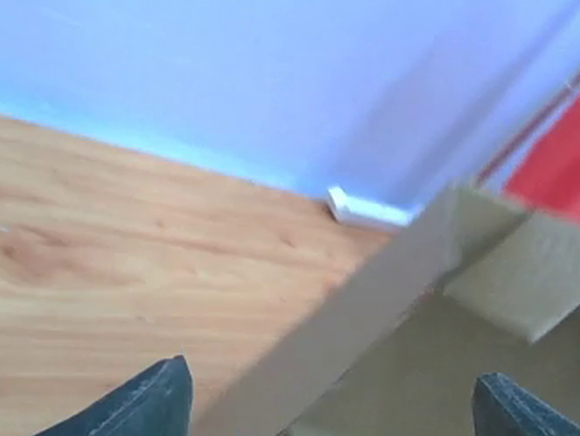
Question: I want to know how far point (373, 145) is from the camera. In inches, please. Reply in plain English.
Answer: The camera is separated from point (373, 145) by 31.8 in.

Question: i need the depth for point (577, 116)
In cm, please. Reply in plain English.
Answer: The distance between the lens and point (577, 116) is 61.6 cm.

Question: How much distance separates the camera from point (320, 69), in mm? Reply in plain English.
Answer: From where the picture was taken, point (320, 69) is about 698 mm away.

